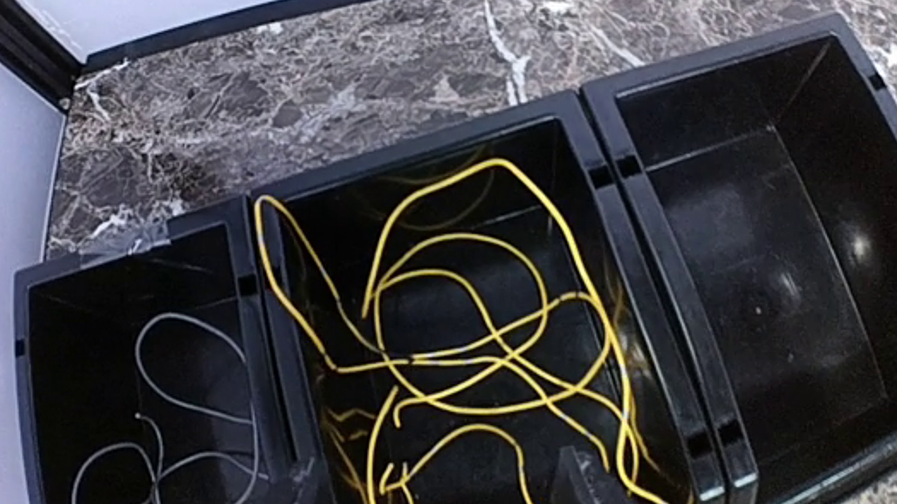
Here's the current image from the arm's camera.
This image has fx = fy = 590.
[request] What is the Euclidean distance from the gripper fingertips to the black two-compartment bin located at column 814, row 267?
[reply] About 8.6 inches
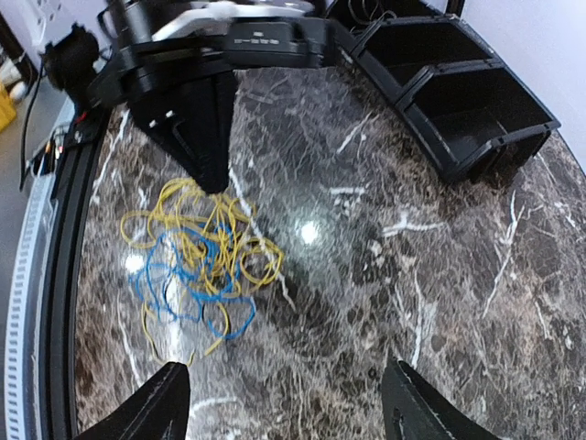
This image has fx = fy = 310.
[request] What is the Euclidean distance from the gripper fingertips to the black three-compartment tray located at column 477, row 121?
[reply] About 16.9 inches
